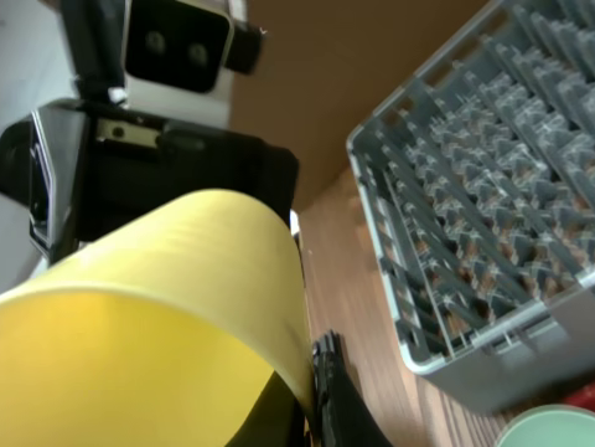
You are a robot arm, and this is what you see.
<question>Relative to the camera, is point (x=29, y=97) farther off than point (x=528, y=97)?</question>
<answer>Yes.</answer>
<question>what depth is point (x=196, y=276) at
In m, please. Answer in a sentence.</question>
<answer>Judging by eye, point (x=196, y=276) is 0.078 meters from the camera.</answer>
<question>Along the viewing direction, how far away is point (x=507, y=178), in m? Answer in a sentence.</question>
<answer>From the viewpoint of this photo, point (x=507, y=178) is 0.512 meters away.</answer>
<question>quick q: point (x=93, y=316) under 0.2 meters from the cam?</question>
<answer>Yes.</answer>
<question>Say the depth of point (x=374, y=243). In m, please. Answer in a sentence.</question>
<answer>The distance between the camera and point (x=374, y=243) comes out to 0.500 meters.</answer>
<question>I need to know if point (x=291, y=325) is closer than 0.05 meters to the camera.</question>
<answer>No.</answer>
